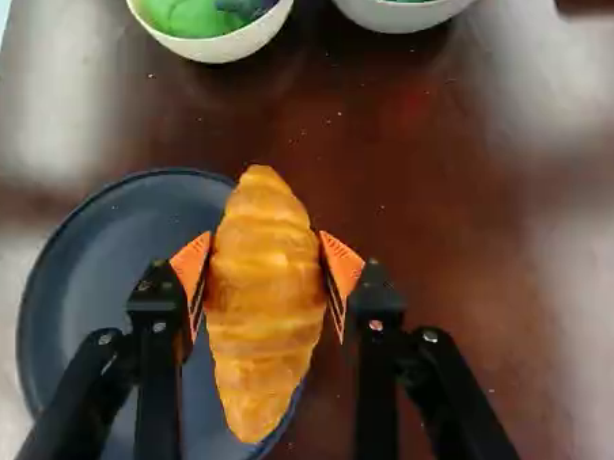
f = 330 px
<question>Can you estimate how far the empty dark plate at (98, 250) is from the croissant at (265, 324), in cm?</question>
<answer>21.6 centimetres</answer>
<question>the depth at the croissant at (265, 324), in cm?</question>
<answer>15.4 centimetres</answer>
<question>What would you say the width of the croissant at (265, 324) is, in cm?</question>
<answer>6.1 centimetres</answer>
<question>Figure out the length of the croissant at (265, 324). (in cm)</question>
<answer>14.1 centimetres</answer>
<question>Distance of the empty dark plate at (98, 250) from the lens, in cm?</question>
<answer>30.3 centimetres</answer>
